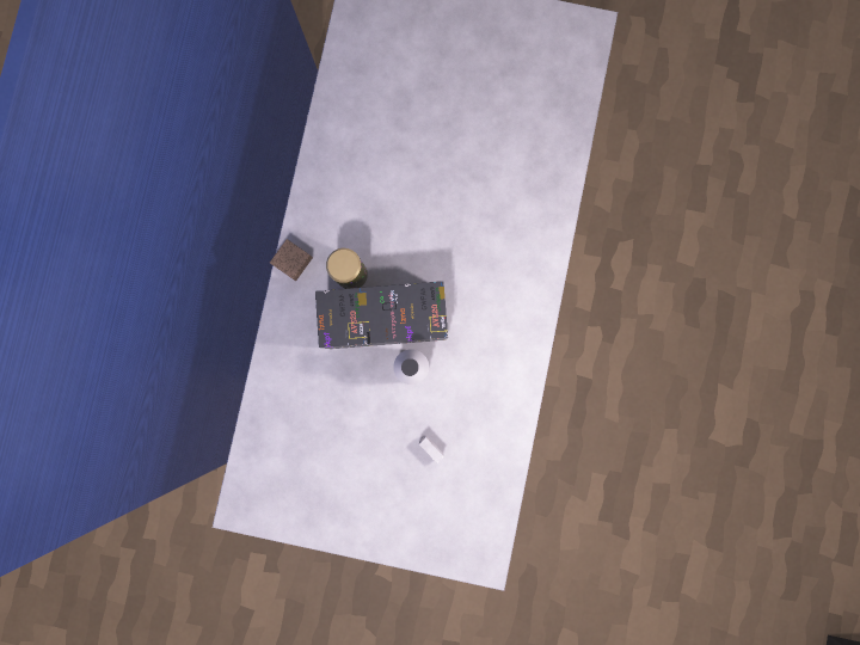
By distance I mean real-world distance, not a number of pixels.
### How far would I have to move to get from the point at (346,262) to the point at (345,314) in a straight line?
10.0 cm.

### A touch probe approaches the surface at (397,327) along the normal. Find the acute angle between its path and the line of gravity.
0°.

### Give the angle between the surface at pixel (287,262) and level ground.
0°.

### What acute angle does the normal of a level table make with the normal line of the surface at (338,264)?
0°.

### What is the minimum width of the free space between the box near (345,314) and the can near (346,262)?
1.3 cm.

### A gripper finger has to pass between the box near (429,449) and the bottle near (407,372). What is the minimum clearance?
11.1 cm.

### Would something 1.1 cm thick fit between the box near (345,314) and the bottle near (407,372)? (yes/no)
Yes.

